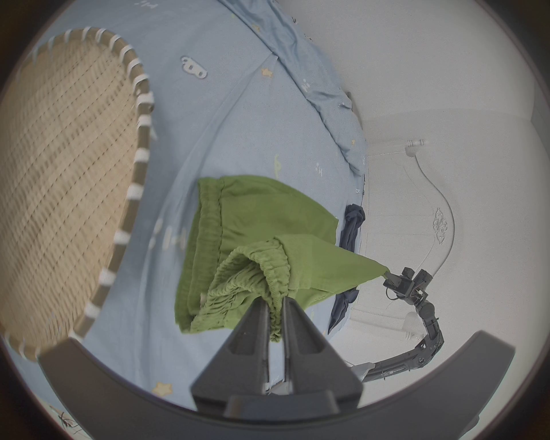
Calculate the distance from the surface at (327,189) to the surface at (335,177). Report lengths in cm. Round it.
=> roughly 11 cm
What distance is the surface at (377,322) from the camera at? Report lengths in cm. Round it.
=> roughly 71 cm
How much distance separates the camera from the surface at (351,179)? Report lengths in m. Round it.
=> roughly 0.76 m
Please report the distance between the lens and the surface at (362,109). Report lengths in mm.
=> roughly 1204 mm
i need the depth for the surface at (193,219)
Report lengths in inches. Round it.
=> roughly 7 in
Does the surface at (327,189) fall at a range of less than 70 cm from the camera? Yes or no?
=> yes
